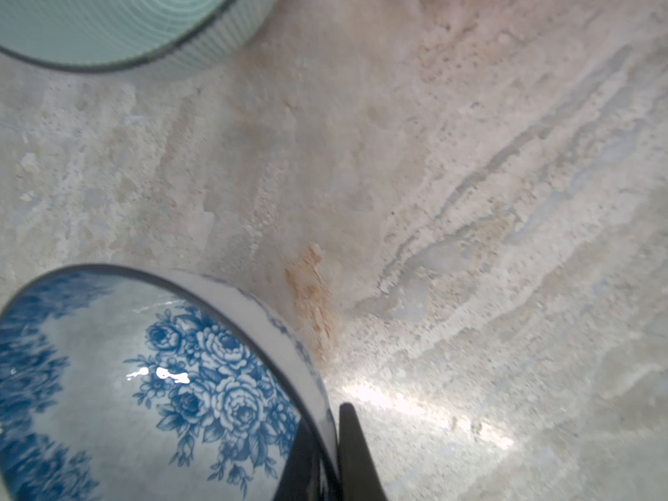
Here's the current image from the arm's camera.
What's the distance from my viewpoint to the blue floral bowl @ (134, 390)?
About 116 mm.
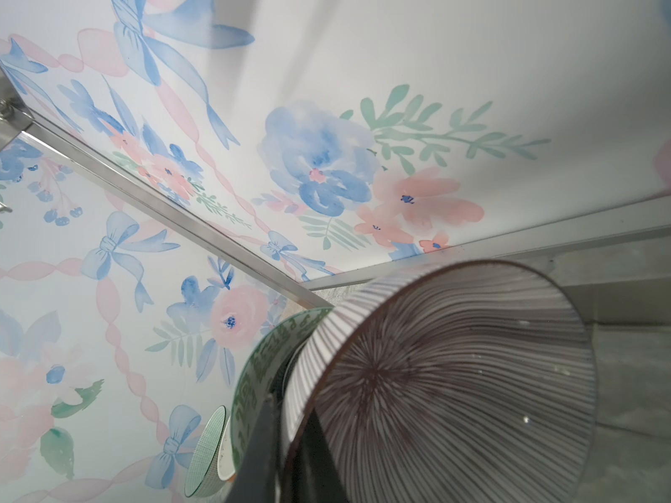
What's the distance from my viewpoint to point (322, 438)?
About 74 mm.
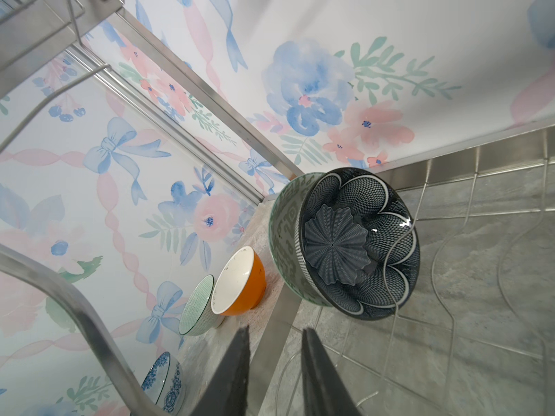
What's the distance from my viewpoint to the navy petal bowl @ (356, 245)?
About 233 mm.
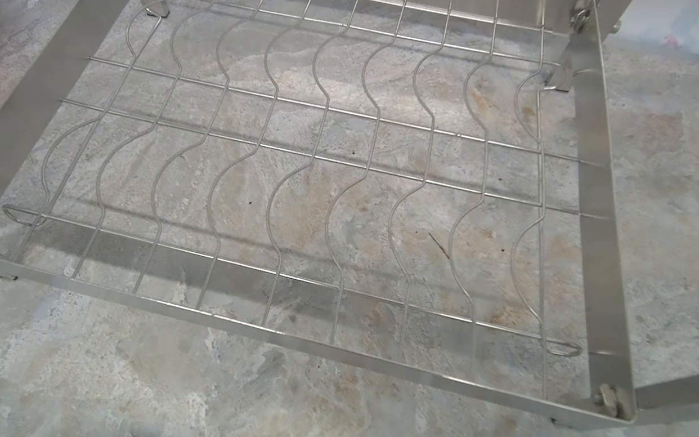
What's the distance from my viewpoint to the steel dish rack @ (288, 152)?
About 307 mm.
